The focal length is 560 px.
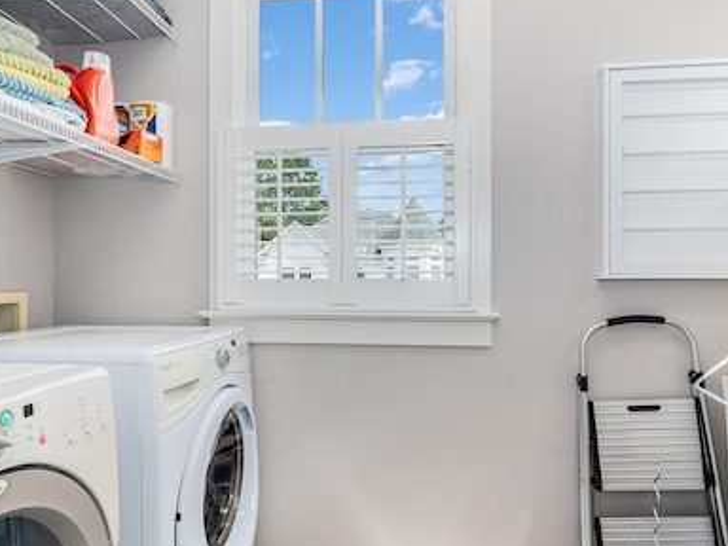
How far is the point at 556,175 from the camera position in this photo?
6.02 ft

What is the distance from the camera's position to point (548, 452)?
1.82 meters

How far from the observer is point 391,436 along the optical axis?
6.15 ft

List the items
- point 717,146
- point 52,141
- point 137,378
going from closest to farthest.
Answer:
point 137,378
point 52,141
point 717,146

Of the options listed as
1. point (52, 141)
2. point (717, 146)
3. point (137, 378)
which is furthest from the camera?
point (717, 146)

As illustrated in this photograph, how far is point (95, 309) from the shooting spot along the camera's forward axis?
200 centimetres

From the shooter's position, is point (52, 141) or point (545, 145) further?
point (545, 145)

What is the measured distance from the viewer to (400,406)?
1877 mm

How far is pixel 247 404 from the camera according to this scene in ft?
5.50

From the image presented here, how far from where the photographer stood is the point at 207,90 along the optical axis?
78.3 inches

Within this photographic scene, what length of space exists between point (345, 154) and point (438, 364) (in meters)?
0.78

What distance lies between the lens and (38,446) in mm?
821

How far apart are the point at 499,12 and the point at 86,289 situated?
1.72 meters

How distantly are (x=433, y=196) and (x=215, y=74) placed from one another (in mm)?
882

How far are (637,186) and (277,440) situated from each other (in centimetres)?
144

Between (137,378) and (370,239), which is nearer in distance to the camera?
(137,378)

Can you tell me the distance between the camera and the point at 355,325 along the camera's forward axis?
1.88 metres

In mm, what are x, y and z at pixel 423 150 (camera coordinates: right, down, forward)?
(197, -406, 1881)

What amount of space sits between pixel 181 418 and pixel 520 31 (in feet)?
5.16

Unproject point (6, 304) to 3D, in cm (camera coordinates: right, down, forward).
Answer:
(-116, 10, 178)

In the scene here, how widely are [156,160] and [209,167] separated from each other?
182 millimetres

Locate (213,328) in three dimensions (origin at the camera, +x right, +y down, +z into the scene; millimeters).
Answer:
(-492, 183, 1801)
